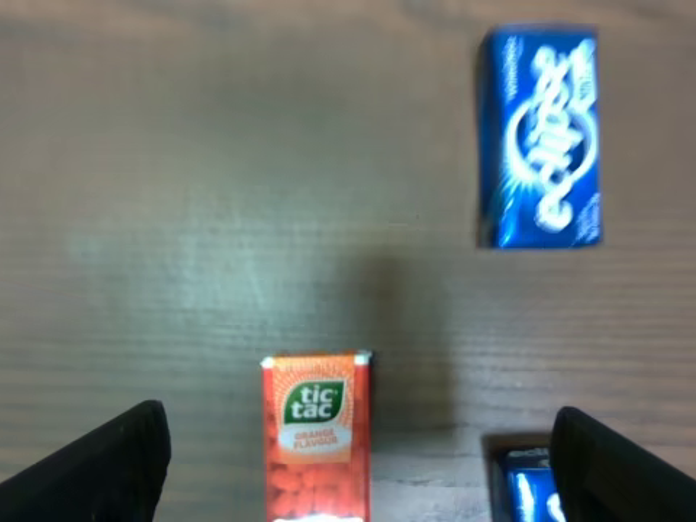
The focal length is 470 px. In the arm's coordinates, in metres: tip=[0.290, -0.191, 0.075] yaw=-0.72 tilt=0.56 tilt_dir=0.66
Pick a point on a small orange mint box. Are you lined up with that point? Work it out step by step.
Small orange mint box: at (316, 384)
Where the gripper would land: (339, 379)
Gap right in the image ≈ -0.008 m
Gap up in the image ≈ -0.002 m
Image right, in the arm's axes = (cos(yaw), sin(yaw)) = (cos(-0.72), sin(-0.72)) = (0.752, -0.659)
Image up, in the arm's axes = (-sin(yaw), cos(yaw)) = (0.659, 0.752)
Move = gap right × image right + gap up × image up = -0.008 × (0.752, -0.659) + (-0.002) × (0.659, 0.752) = (-0.007, 0.004) m
Target = tip + move = (0.290, -0.191) + (-0.007, 0.004) = (0.283, -0.187) m
Distance to move = √((-0.007)² + 0.004²) = 0.008 m
Lined up (within 0.02 m)? 0.008 < 0.02, so yes
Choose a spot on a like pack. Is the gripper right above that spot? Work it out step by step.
Like pack: at (538, 81)
Where the gripper would land: (339, 379)
Gap right in the image ≈ 0.068 m
Gap up in the image ≈ 0.106 m
Image right, in the arm's axes = (cos(yaw), sin(yaw)) = (cos(-0.72), sin(-0.72)) = (0.752, -0.659)
Image up, in the arm's axes = (-sin(yaw), cos(yaw)) = (0.659, 0.752)
Move = gap right × image right + gap up × image up = 0.068 × (0.752, -0.659) + 0.106 × (0.659, 0.752) = (0.121, 0.035) m
Target = tip + move = (0.290, -0.191) + (0.121, 0.035) = (0.411, -0.156) m
Distance to move = √(0.121² + 0.035²) = 0.126 m
Lined up (within 0.02 m)? 0.126 ≥ 0.02, so no
